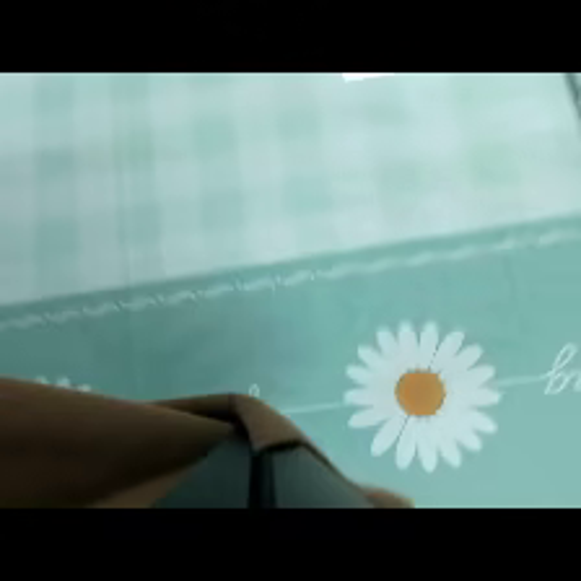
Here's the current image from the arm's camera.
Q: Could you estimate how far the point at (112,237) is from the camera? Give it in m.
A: 0.549 m.
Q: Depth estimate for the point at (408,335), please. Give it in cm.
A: Roughly 49.5 cm from the viewpoint.
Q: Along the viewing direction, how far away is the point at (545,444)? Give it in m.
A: The depth is 0.466 m.
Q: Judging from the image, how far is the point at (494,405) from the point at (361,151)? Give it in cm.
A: Approximately 24.8 cm.
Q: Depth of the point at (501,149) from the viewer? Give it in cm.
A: Estimated at 51.9 cm.
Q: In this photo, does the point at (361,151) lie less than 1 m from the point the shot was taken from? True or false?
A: True
